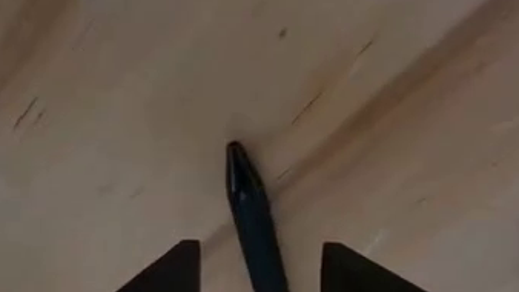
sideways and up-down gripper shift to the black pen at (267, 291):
0.3 cm right and 2.3 cm down.
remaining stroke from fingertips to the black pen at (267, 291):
2.6 cm.
